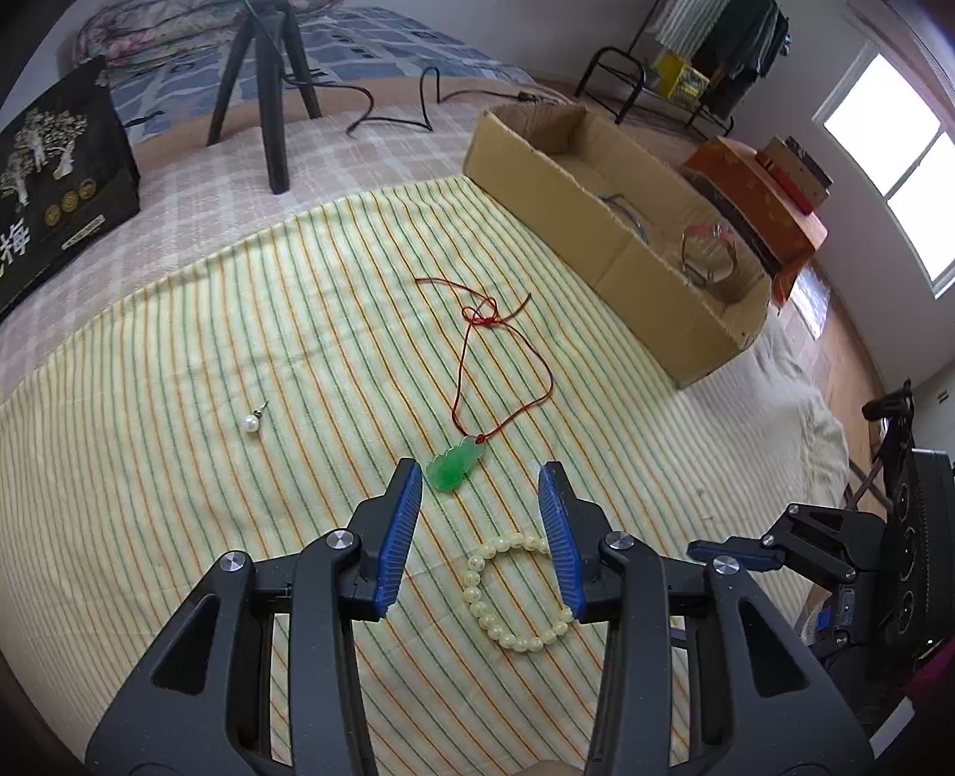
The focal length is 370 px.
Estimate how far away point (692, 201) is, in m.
0.292
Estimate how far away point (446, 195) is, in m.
0.257
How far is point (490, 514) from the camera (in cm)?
16.6
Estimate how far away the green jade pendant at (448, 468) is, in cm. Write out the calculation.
Physical span ≈ 3.2 cm
Edges: (433, 487), (474, 437)
Span in pixels = √((474 − 433)² + (487 − 437)²) = 65 px
Distance = focal length × physical span / span in pixels = 370 × 3.2 / 65 = 18.2 cm
